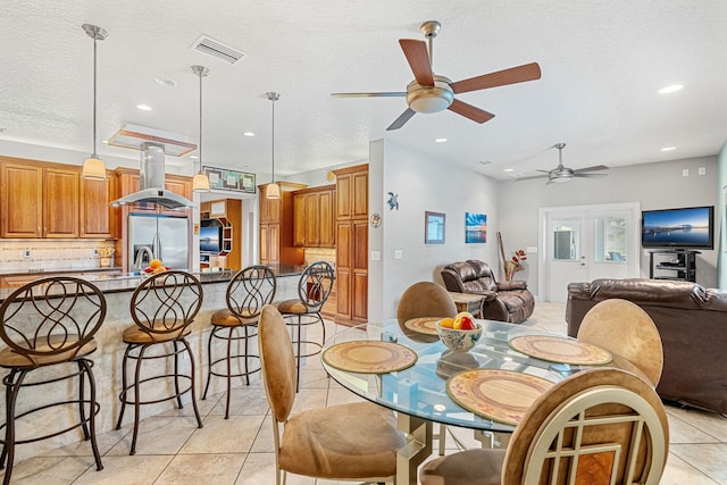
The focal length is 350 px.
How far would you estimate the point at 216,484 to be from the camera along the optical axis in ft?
6.25

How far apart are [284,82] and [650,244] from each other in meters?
6.48

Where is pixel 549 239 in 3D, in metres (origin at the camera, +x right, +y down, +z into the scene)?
(3.91, -0.07, 7.31)

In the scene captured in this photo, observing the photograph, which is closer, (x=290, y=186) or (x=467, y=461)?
(x=467, y=461)

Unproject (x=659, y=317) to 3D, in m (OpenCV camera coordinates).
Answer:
(2.34, 0.59, 2.75)

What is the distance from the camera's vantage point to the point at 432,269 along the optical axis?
5617 mm

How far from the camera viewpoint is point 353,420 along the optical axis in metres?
1.59

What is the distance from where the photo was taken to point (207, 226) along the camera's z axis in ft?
28.2

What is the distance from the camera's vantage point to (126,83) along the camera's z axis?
10.0 feet

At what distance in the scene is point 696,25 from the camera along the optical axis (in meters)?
2.19

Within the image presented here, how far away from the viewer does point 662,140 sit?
4688 millimetres

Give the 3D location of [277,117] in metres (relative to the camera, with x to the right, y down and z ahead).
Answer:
(-0.97, -1.41, 3.92)

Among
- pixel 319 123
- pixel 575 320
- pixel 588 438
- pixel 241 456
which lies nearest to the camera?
pixel 588 438

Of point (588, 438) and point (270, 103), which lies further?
point (270, 103)

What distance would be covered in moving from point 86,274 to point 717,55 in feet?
22.5

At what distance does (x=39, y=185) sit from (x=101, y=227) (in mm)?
875

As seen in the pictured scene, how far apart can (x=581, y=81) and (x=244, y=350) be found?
3792mm

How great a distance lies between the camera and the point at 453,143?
4.92m

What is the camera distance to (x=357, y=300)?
5.22 meters

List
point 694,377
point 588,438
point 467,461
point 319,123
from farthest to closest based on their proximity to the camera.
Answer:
1. point 319,123
2. point 694,377
3. point 467,461
4. point 588,438

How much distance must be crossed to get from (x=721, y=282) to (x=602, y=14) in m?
5.14

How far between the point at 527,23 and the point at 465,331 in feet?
6.39

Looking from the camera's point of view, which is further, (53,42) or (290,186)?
(290,186)
